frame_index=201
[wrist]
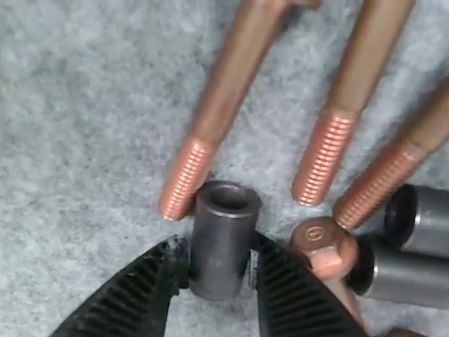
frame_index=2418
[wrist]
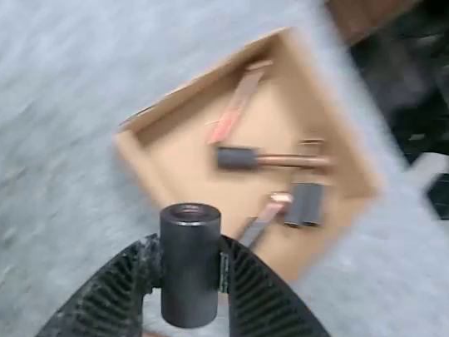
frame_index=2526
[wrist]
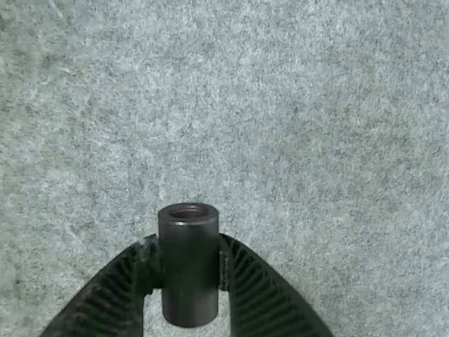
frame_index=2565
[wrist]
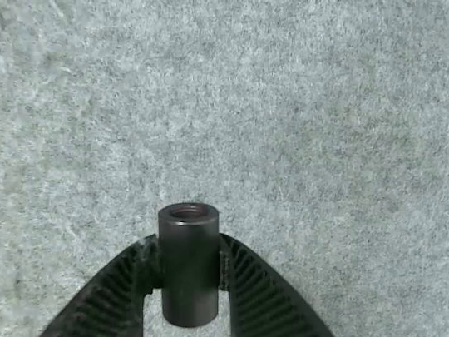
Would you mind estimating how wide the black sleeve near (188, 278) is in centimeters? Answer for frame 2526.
approx. 2.0 centimeters

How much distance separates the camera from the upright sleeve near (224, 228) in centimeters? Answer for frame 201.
approx. 11.8 centimeters

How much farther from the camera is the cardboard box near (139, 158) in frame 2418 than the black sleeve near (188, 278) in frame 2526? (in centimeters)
12.4 centimeters

